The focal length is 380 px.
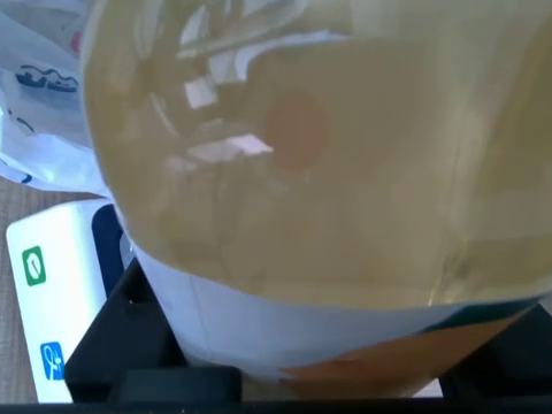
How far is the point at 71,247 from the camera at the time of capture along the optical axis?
0.172 m

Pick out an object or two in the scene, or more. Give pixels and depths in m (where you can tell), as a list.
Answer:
- bottle [360, 173]
- scanner [66, 311]: 0.172 m

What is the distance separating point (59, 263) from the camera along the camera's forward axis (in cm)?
17.4

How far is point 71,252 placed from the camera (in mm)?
171

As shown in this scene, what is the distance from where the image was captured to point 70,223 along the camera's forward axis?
17.3 centimetres

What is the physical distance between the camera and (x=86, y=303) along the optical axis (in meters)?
0.169

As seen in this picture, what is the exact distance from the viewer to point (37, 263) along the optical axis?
0.590ft

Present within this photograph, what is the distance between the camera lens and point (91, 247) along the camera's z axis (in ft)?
0.570

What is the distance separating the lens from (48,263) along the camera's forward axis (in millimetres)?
176
